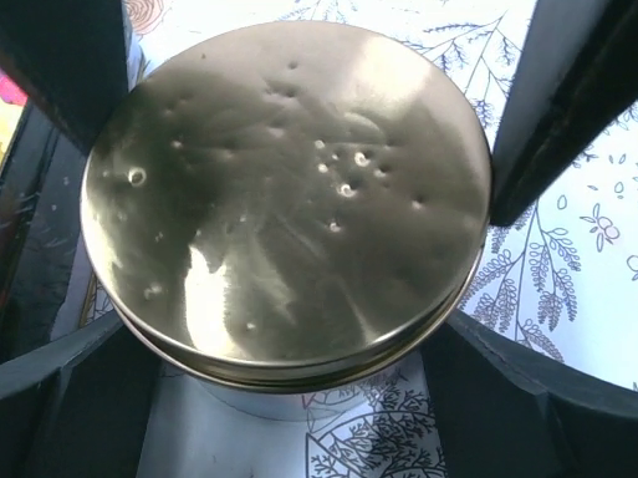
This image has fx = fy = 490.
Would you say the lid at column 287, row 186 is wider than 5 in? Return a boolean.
false
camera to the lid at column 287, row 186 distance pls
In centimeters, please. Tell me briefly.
In this image, the depth of the lid at column 287, row 186 is roughly 9 cm.
